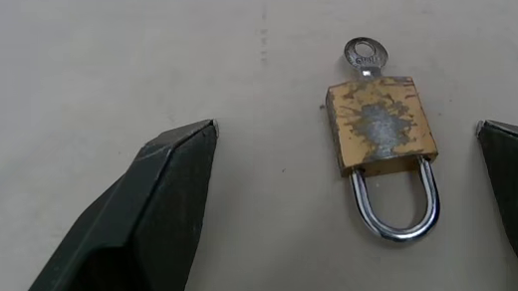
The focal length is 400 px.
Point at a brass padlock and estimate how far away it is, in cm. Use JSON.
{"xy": [382, 134], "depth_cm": 9.5}
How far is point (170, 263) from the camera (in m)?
0.07
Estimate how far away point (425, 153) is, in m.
0.09
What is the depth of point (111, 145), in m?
0.10
